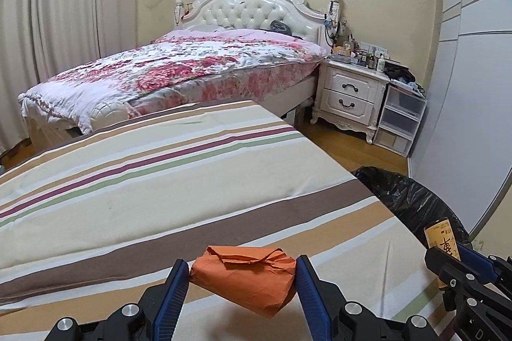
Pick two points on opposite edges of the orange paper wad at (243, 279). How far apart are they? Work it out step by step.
Physical size: about 3.0 cm
Opposite edges: (233, 302), (258, 247)
Size in pixels = sqrt((258 - 233)^2 + (302 - 247)^2) = 60 px
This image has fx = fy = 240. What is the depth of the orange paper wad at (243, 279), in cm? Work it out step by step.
Distance = focal length * physical size / size in pixels = 240 * 3.0 / 60 = 12.0 cm
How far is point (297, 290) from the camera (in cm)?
11.1
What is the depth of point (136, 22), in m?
2.159
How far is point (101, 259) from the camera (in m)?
0.162
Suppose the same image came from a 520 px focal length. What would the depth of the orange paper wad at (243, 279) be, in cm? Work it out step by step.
Distance = focal length * physical size / size in pixels = 520 * 3.0 / 60 = 26.0 cm
